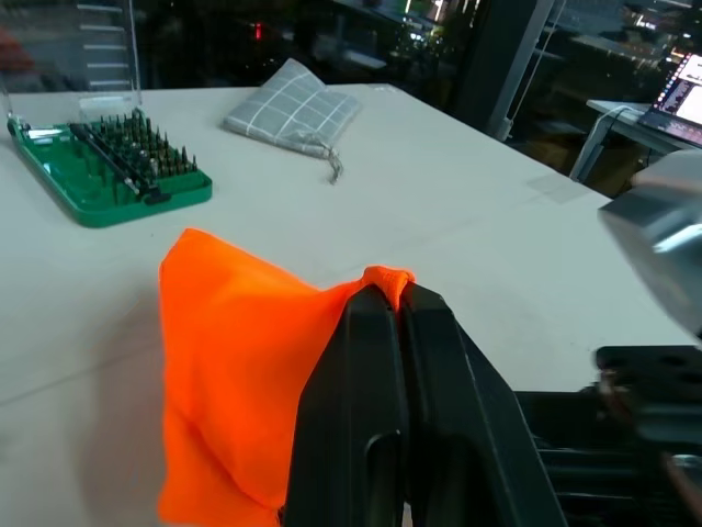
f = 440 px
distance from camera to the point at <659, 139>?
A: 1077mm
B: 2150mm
A
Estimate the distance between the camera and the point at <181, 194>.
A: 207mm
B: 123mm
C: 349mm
C
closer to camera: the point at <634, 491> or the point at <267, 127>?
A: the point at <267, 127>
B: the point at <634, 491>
B
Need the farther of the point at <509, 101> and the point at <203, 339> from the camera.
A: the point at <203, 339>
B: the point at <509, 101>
B
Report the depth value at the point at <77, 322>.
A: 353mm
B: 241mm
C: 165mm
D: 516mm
B
